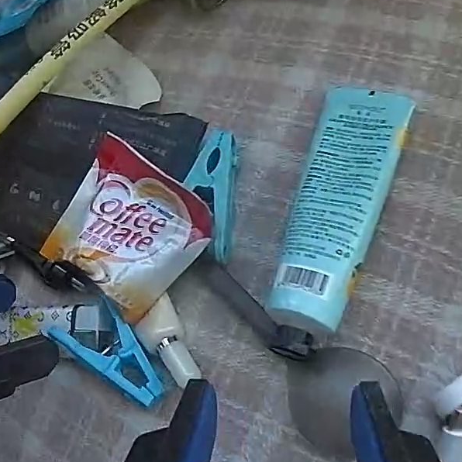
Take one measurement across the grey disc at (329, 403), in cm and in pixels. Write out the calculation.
Physical size ≈ 3.7 cm
Endpoints: (296, 428), (383, 365)
Apparent size = √((383 − 296)² + (428 − 365)²) = 107 px
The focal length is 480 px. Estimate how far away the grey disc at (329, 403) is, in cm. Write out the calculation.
Depth = focal length × physical size ÷ apparent size = 480 × 3.7 ÷ 107 = 16.6 cm
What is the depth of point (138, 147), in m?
0.189
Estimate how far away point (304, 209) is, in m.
0.165
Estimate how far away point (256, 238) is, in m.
0.184
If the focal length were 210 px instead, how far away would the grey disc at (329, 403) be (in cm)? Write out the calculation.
Depth = focal length × physical size ÷ apparent size = 210 × 3.7 ÷ 107 = 7.3 cm
